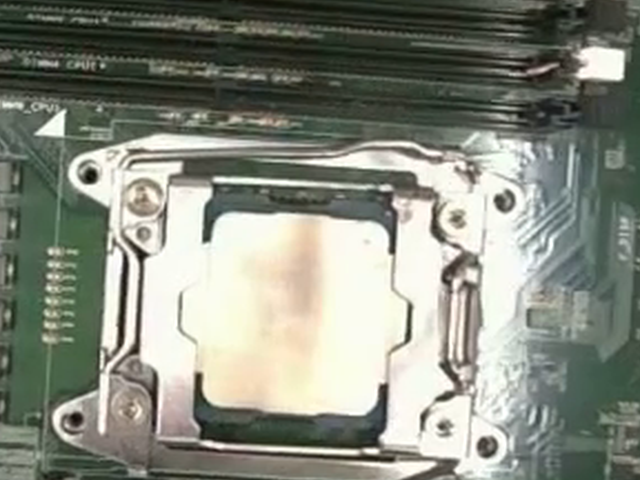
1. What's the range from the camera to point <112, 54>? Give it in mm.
Roughly 193mm
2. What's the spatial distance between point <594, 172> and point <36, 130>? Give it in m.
Roughly 0.129m
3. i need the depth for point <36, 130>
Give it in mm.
Roughly 192mm
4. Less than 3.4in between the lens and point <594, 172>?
No
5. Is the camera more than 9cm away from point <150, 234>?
Yes
